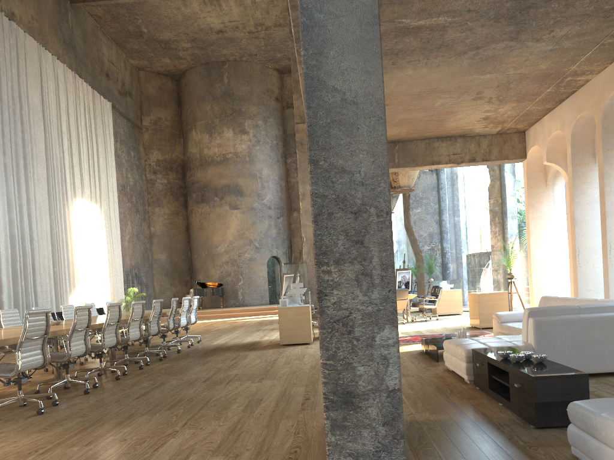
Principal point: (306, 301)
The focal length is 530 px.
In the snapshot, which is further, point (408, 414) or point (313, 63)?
point (408, 414)

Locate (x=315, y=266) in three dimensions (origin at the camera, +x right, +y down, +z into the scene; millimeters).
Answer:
(49, -193, 2964)

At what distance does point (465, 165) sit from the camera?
34.9 ft

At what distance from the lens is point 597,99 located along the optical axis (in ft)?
25.0

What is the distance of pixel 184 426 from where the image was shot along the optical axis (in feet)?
14.2

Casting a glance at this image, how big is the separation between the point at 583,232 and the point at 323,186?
281 inches

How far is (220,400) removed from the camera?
525 cm

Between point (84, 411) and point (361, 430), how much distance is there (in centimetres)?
329

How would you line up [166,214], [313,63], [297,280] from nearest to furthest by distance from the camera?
1. [313,63]
2. [166,214]
3. [297,280]

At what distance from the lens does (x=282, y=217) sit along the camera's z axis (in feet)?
82.8

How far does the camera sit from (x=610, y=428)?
250 cm

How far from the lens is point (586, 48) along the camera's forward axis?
662 centimetres

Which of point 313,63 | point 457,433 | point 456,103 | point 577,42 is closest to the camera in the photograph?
point 313,63

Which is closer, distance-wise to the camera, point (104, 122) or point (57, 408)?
point (57, 408)

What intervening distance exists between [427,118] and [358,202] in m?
6.96

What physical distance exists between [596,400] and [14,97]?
1567 centimetres

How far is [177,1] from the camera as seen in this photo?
18.9m

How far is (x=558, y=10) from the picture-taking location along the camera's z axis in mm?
5622

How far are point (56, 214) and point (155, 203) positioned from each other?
9220mm

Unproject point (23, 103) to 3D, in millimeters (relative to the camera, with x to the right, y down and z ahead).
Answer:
(-7719, -5385, 14326)

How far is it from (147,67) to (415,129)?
61.4 feet

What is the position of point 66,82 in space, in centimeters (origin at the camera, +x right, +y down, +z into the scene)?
(-774, -704, 1694)

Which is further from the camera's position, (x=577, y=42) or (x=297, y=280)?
(x=297, y=280)
